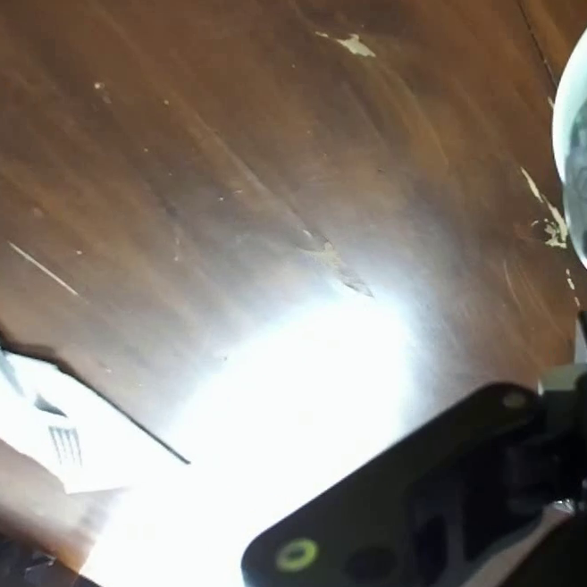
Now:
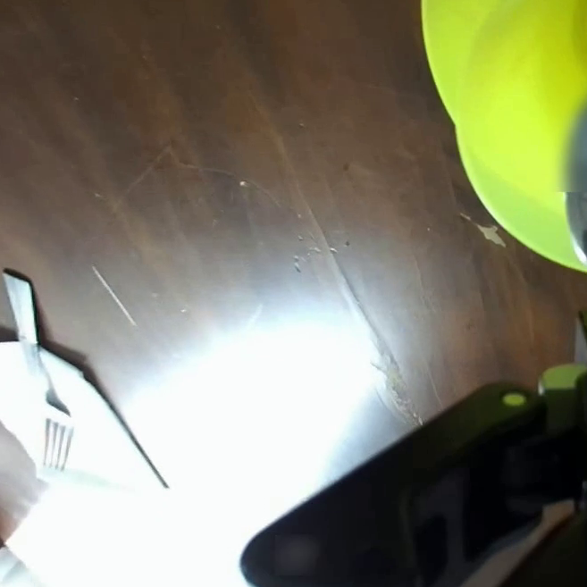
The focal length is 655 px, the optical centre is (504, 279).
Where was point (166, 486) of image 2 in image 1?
[187, 462]
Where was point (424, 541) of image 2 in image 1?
on the gripper
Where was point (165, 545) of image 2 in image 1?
[214, 524]
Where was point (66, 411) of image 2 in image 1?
[61, 413]
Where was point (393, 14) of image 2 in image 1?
out of view
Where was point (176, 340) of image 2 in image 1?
[122, 296]
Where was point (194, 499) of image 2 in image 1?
[217, 466]
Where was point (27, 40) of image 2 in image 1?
out of view
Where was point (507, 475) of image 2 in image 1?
on the gripper
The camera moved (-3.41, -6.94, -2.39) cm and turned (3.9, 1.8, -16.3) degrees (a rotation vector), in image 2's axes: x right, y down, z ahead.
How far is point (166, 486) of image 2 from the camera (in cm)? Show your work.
Match in image 1: (187, 462)
Lens distortion: small
Without the rotation = (187, 462) rotated by (-3.9, -1.8, 16.3) degrees = (109, 410)
Shift in y = 410 - 486 = -76 px
Pixels from centre = 410 - 279 = 131 px
Depth = (focal length * move down - pixels from centre * move ahead) / shift = (655 * (-6.94) - 131 * (-2.39)) / (-76) = (-4545.7 - (-313.09)) / (-76) = -4232.61 / (-76) = 55.7 cm
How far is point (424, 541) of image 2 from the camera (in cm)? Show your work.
Match in image 1: it moves with the camera, so can't triangulate
Estimated depth: about 9.6 cm
